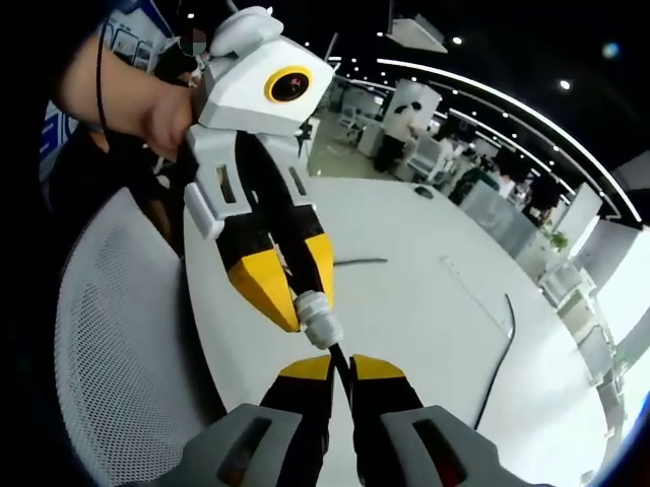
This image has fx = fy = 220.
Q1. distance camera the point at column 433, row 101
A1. Around 146.4 inches.

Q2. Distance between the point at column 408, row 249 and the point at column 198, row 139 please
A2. Around 20.6 inches.

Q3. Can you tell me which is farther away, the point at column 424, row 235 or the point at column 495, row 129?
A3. The point at column 495, row 129.

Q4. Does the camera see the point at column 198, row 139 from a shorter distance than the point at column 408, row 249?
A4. Yes.

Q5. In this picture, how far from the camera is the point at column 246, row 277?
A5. Around 3.8 inches.

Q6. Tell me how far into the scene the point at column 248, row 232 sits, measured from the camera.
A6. Around 3.9 inches.

